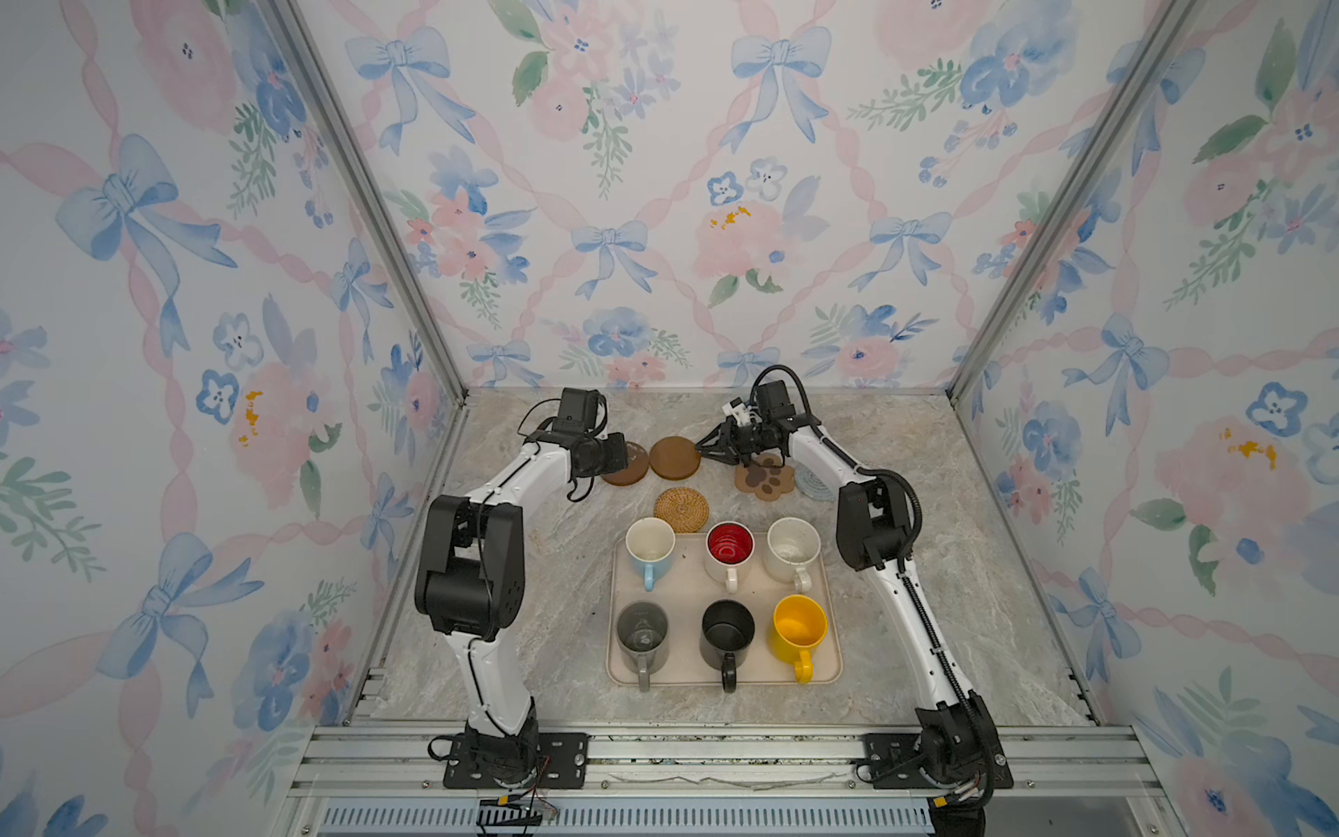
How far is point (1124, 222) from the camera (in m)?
0.806
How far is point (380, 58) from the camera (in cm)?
75.4
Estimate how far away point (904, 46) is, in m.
0.757
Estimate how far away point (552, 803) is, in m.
0.715
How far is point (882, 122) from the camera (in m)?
0.832
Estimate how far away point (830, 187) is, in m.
0.905
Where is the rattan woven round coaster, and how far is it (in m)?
(685, 510), 1.022 m
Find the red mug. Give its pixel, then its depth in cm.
(729, 545), 94.6 cm
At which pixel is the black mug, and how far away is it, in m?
(726, 636), 0.866 m
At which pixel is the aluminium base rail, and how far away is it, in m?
(645, 780), 0.742 m
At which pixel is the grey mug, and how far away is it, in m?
(643, 631), 0.842 m
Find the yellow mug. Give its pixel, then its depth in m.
(800, 622), 0.859 m
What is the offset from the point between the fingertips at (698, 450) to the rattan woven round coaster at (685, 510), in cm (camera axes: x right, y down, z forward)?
-2.8, 11.5, -8.7
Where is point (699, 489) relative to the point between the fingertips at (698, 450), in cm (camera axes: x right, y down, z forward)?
-0.1, 7.9, -5.2
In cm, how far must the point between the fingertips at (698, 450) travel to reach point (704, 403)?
15.0
